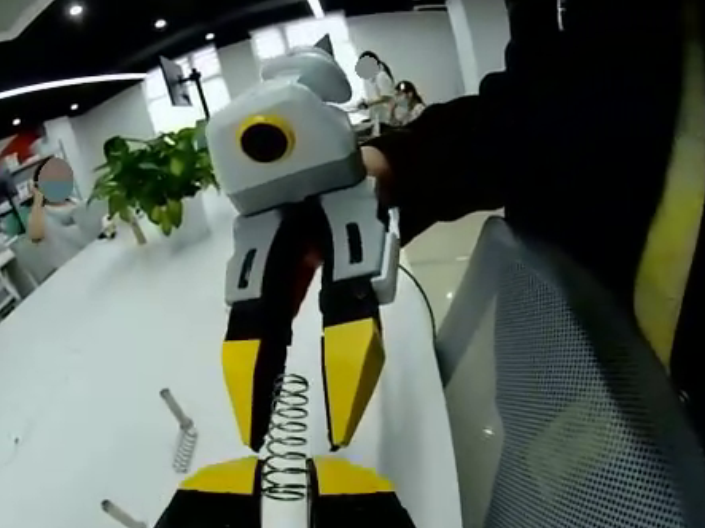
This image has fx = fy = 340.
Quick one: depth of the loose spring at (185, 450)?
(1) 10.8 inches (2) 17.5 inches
1
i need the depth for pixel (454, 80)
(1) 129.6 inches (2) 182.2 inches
2
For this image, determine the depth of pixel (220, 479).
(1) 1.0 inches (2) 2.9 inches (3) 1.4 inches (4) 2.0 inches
2
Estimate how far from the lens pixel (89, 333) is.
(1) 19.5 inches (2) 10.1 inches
1
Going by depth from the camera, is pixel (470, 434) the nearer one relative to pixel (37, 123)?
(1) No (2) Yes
2
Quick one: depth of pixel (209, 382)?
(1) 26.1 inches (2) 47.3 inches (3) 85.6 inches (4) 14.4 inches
4
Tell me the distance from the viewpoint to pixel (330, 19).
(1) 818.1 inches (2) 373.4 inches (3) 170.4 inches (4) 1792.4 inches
3
